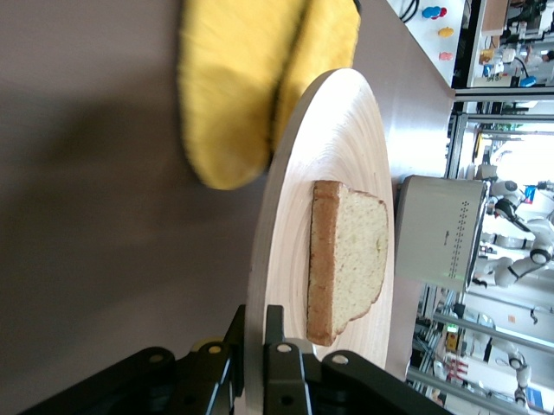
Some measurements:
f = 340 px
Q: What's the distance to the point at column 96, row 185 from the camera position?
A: 7.4 inches
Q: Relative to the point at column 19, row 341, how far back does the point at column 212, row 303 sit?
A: 4.8 inches
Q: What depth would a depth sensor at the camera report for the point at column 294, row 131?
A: 6.5 inches
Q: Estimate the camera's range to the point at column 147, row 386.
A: 4.0 inches
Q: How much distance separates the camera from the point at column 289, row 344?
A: 4.8 inches
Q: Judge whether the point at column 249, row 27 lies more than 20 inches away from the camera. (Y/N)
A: N
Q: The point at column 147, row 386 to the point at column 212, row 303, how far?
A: 7.6 inches
